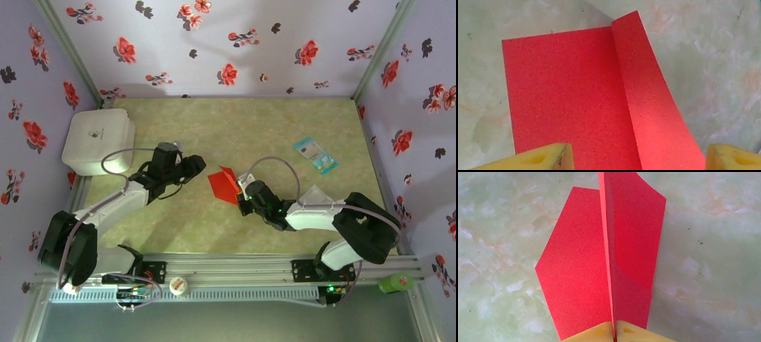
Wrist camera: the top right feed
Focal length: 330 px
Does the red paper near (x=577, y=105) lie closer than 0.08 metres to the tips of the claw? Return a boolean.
false
